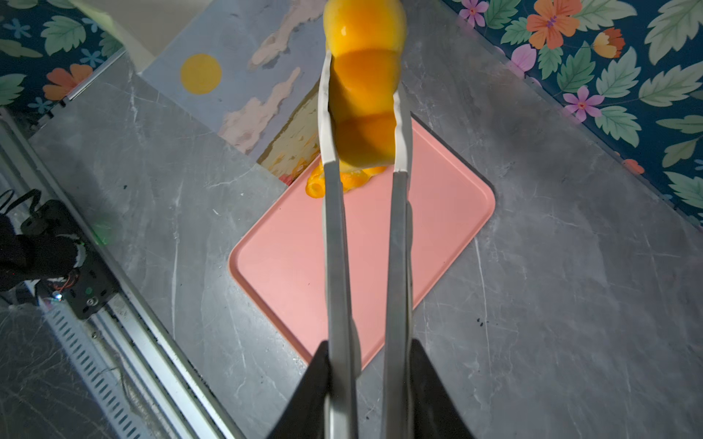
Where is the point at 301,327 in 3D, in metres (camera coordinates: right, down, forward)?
(-0.103, 0.170, 0.385)

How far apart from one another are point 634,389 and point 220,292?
0.641 m

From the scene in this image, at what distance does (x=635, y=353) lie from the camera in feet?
1.198

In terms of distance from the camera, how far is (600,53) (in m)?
0.352

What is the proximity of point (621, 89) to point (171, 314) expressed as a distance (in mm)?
764

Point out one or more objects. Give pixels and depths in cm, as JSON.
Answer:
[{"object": "square loaf", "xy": [363, 95], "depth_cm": 13.5}]

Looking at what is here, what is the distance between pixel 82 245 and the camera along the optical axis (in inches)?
16.06

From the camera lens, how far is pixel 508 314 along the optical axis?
380 mm

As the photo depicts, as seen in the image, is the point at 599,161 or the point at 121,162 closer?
the point at 599,161

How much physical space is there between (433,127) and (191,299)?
48.5 centimetres

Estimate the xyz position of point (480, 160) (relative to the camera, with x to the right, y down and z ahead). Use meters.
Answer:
(0.189, -0.082, 0.416)

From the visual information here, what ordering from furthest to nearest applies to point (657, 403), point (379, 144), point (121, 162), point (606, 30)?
point (121, 162), point (657, 403), point (606, 30), point (379, 144)

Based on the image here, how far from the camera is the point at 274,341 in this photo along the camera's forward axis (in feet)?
1.270

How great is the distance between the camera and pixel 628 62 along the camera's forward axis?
0.335 m

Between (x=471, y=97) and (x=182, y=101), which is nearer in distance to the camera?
(x=182, y=101)

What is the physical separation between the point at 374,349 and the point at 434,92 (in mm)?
414

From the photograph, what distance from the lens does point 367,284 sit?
39.1 centimetres

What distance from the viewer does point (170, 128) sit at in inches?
17.53
